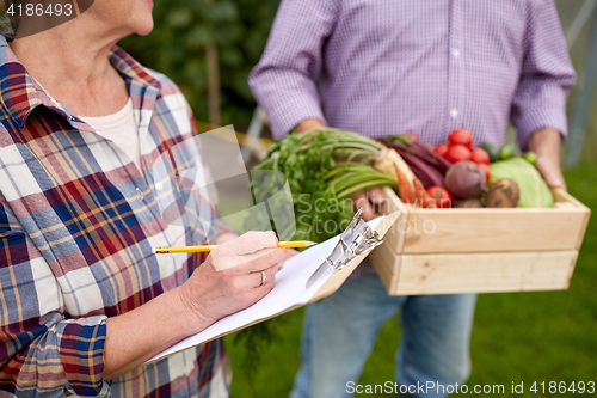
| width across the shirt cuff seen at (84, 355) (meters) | 0.05 |
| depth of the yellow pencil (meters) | 0.62 |
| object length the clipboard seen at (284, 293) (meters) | 0.30 |
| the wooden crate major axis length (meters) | 0.33 |
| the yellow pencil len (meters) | 0.18 |
